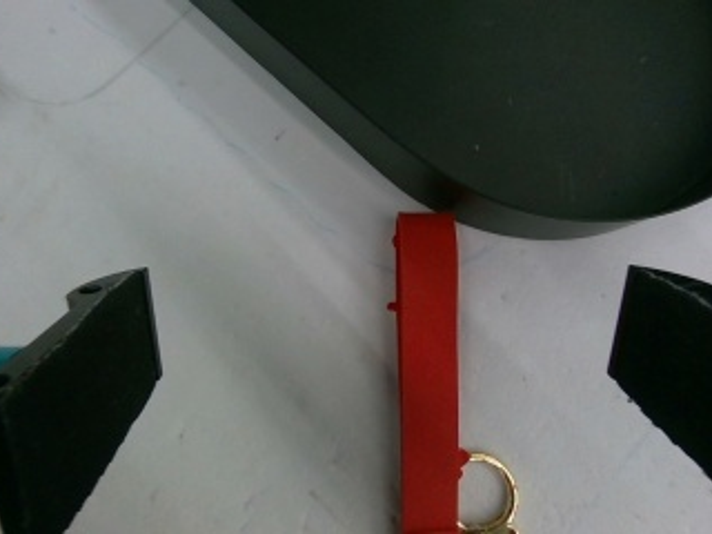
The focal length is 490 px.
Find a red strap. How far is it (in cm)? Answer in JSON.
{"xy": [428, 261], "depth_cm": 13.9}
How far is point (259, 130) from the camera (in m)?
0.159
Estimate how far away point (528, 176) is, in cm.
15.5
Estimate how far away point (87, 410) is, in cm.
6.9
